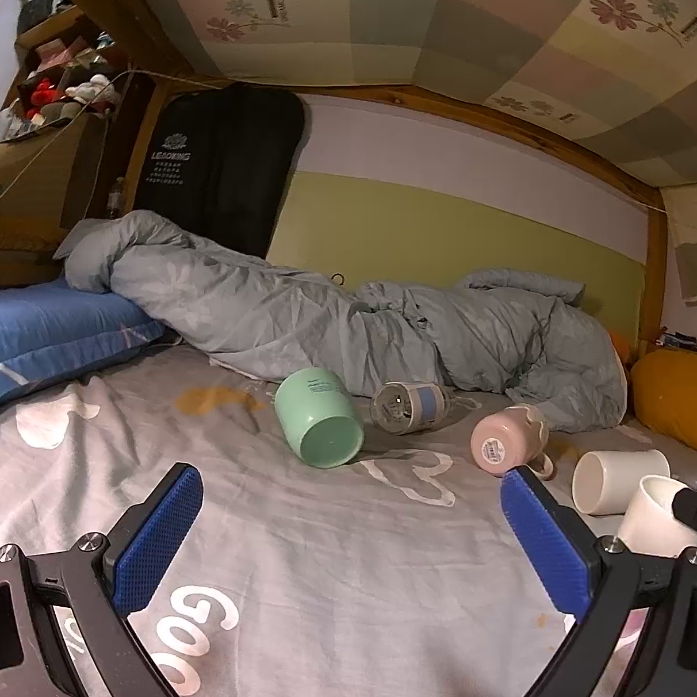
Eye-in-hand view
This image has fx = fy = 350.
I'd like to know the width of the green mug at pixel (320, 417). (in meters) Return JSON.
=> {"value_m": 0.080}
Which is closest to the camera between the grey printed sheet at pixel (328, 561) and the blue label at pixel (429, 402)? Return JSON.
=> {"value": "grey printed sheet"}
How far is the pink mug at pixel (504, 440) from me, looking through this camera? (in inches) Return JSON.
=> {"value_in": 15.5}
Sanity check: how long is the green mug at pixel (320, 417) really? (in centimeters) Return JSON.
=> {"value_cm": 11.7}
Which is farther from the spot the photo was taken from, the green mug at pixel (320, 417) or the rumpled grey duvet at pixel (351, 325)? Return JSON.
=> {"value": "rumpled grey duvet"}
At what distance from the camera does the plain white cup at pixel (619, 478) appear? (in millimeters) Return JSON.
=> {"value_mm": 285}
